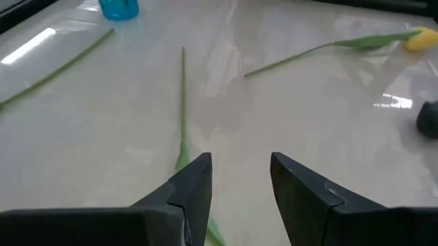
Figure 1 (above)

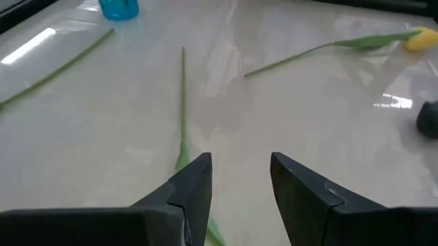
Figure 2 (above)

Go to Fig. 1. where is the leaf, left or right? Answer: right
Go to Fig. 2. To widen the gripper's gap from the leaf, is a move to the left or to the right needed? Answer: left
